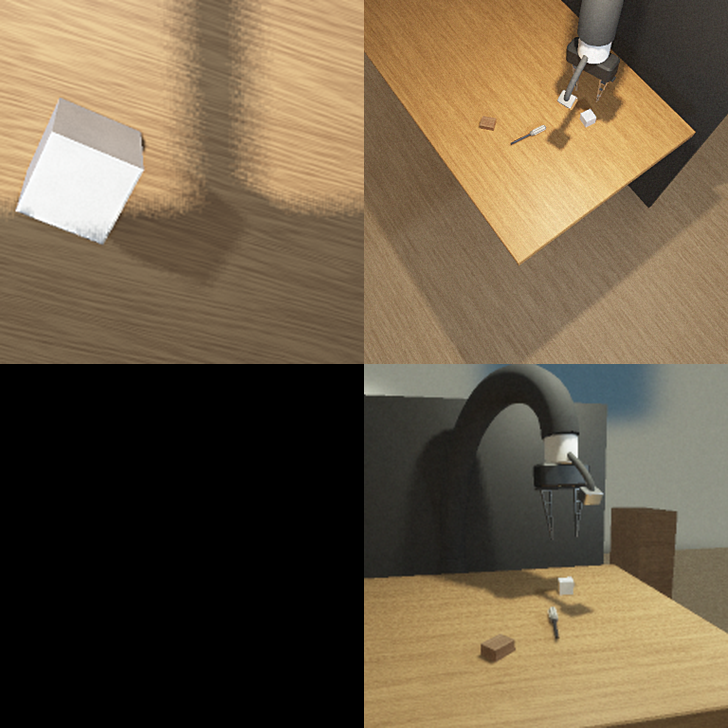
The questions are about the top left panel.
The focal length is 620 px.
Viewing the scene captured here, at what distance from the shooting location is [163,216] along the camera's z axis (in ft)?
0.805

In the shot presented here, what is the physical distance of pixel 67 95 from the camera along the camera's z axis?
218 millimetres

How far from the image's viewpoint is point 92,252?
250mm

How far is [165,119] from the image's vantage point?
22.6 cm

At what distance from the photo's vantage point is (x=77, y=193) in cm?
20.1

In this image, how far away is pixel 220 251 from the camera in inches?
10.06

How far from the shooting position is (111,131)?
8.40 inches
